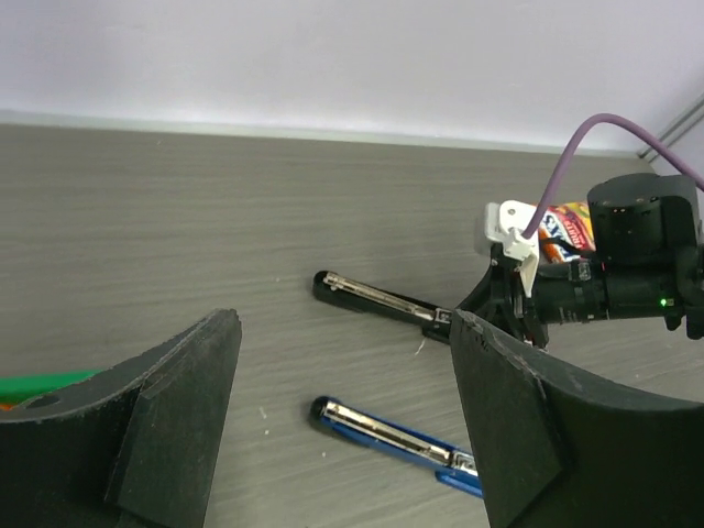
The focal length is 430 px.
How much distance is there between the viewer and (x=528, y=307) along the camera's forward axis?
0.375 meters

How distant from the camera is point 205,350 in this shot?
0.368ft

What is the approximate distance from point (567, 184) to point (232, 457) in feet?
2.264

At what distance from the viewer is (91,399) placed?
0.072 m

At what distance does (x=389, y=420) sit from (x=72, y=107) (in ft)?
1.694

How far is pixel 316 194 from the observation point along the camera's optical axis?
22.19 inches

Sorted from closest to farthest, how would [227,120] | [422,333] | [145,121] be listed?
[422,333] → [145,121] → [227,120]

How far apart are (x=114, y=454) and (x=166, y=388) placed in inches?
0.77

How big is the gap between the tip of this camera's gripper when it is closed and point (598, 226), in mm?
278

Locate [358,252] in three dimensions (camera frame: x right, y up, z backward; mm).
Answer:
(6, 17, -530)

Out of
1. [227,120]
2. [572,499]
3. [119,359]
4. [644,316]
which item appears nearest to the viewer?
[572,499]

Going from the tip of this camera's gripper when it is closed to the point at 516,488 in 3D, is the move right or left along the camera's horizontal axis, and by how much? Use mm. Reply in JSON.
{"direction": "right", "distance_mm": 38}

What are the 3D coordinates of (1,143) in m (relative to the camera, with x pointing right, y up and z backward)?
(-0.383, 0.134, -0.466)

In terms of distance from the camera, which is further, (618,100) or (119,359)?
(618,100)

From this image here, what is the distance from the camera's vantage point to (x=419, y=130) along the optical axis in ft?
2.315

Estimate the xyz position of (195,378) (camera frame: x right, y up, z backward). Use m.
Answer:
(-0.039, -0.028, -0.105)

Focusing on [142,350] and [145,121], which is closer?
[142,350]

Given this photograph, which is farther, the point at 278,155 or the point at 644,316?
the point at 278,155

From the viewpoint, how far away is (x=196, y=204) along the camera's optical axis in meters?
0.498

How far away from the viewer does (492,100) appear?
692 millimetres

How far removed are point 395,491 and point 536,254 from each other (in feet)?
0.802

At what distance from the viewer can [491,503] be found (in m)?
0.108

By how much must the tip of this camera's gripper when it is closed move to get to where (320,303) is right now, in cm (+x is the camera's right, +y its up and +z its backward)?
(-3.2, -2.2, -32.7)

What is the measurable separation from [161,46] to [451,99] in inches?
16.25

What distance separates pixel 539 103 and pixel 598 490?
78.2 centimetres

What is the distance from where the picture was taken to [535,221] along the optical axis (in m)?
0.343

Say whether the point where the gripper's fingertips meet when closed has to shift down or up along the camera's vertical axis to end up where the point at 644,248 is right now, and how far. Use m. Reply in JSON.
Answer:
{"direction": "up", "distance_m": 0.032}
